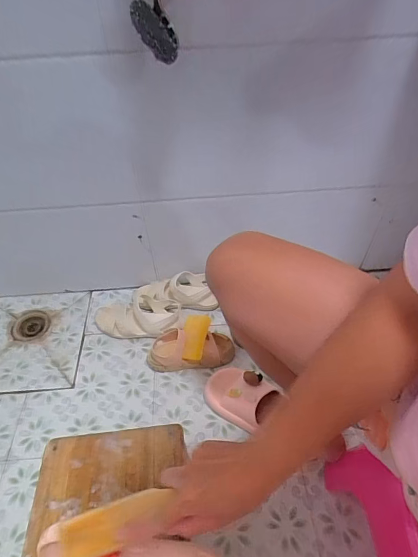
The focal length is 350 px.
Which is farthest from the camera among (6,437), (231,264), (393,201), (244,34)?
(393,201)

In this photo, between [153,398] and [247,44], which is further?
[153,398]

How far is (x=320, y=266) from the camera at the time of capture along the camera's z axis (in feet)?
1.491

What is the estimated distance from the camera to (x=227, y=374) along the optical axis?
820 millimetres

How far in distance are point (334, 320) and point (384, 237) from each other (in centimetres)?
64.8

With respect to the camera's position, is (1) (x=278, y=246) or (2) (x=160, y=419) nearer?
(1) (x=278, y=246)

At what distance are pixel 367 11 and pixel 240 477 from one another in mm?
810

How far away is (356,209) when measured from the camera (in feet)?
2.933

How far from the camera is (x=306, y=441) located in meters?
0.349

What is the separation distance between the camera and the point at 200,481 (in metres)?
0.336

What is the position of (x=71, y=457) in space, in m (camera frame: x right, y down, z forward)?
(-0.195, 0.254, 0.494)

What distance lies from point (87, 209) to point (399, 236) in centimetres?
82.0

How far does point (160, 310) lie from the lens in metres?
0.960

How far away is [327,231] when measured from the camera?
0.945m

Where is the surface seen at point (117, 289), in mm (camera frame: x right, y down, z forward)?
(-280, 34, 1071)

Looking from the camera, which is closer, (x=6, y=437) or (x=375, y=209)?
(x=6, y=437)

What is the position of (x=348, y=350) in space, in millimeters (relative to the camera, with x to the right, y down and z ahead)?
(137, 70, 340)

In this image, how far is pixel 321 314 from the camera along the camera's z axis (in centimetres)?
42.9

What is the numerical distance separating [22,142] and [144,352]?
59.4cm

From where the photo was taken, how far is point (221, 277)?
459mm

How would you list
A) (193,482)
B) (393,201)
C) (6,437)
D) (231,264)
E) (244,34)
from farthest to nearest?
(393,201) → (6,437) → (244,34) → (231,264) → (193,482)

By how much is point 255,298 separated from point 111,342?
59.6cm

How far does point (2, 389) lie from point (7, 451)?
16.6 cm
